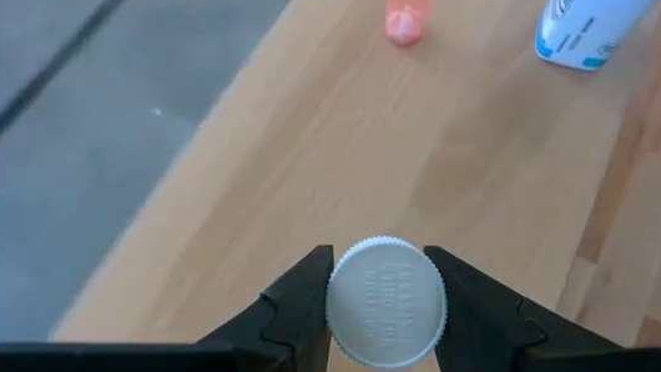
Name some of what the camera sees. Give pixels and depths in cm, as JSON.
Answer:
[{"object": "blue label", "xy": [593, 14], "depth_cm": 17.8}, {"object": "pink bottle", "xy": [407, 3], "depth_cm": 20.4}, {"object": "small bottle", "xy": [384, 301], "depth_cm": 8.3}]

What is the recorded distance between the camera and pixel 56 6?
1.635 metres

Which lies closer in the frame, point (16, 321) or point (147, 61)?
point (16, 321)

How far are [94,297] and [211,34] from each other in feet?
4.903

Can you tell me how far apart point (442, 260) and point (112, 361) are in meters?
0.072

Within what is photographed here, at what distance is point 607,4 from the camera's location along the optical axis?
0.171 m

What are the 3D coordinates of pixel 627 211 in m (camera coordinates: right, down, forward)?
(0.250, 0.021, 0.324)

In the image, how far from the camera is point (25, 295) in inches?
48.68

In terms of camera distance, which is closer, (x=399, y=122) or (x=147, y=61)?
(x=399, y=122)

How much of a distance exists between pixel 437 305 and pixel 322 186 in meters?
0.123

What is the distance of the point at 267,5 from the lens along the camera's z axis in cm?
154.4

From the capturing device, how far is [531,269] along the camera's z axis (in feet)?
0.581

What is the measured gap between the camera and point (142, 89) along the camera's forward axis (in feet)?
4.780

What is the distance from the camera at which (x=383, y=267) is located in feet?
0.278

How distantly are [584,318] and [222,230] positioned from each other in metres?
0.280

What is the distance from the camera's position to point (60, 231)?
4.252ft

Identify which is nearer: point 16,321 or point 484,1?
point 484,1

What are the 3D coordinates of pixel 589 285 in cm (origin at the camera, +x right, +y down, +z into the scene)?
(20.6, 7.9, 30.7)
